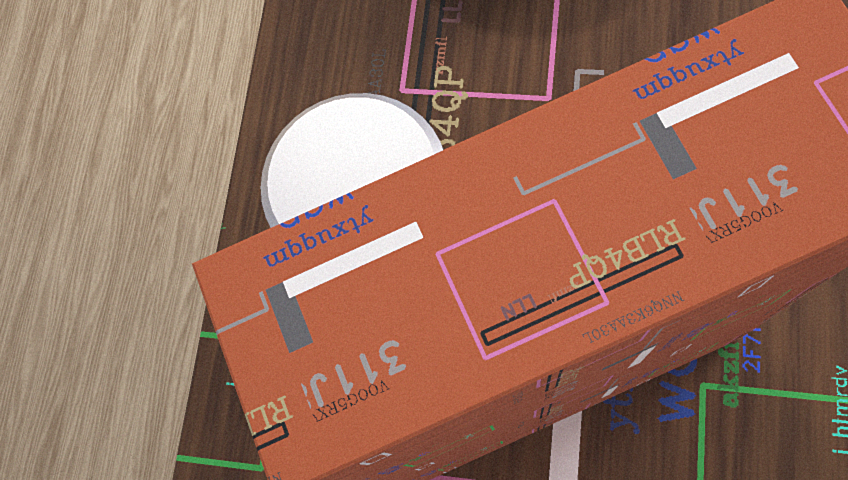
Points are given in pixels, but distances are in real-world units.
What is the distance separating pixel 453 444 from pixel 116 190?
1012 millimetres

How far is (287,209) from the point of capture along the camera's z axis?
0.315 m

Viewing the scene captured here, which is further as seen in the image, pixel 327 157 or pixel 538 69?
pixel 538 69

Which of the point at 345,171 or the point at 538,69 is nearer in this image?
the point at 345,171

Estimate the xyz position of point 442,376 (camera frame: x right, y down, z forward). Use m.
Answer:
(0.004, 0.031, 0.187)

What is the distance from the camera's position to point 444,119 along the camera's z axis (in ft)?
1.437

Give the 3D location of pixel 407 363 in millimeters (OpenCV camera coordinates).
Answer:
(-4, 28, 188)

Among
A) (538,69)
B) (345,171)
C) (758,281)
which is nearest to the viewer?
(758,281)

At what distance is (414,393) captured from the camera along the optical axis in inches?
7.33

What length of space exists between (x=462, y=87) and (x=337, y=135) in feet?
0.455

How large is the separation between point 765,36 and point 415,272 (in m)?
0.103

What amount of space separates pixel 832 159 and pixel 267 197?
0.201 meters

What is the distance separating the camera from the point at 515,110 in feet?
1.426

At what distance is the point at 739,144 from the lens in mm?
194

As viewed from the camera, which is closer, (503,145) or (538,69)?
(503,145)

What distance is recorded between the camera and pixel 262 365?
7.57 inches

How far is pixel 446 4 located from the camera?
45.7cm

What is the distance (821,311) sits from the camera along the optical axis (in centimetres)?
38.7

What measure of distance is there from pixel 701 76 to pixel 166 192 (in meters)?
1.036

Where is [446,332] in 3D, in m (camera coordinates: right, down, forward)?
(0.005, 0.021, 0.189)

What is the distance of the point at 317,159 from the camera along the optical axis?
31.9 cm

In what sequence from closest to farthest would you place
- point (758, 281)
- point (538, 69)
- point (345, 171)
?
1. point (758, 281)
2. point (345, 171)
3. point (538, 69)

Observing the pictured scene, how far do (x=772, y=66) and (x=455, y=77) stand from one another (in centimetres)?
25.9
